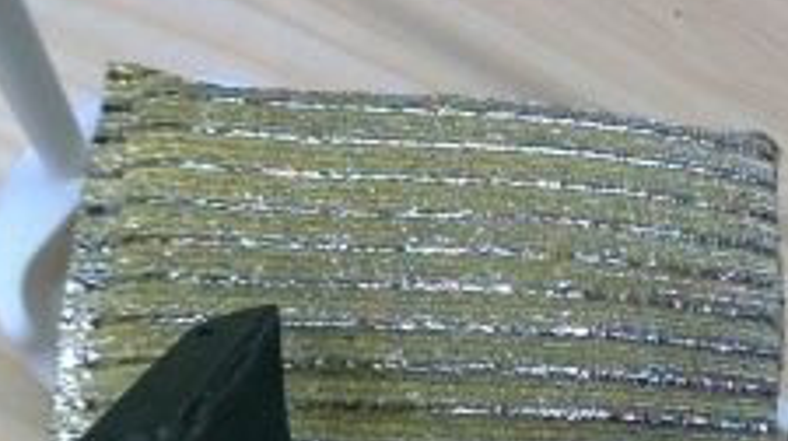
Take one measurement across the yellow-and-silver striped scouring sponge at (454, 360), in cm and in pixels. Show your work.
Physical span: about 11.1 cm
Edge pixels: (64, 337), (774, 380)
Span in the image = sqrt((774 - 64)^2 + (380 - 337)^2) = 711 px
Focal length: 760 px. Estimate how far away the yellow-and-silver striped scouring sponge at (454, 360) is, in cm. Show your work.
Depth = focal length * physical span / span in the image = 760 * 11.1 / 711 = 11.9 cm
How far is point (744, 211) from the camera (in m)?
0.13
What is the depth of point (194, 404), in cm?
7.1
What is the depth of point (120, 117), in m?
0.12
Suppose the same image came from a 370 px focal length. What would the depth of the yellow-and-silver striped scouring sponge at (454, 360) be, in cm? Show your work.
Depth = focal length * physical span / span in the image = 370 * 11.1 / 711 = 5.8 cm
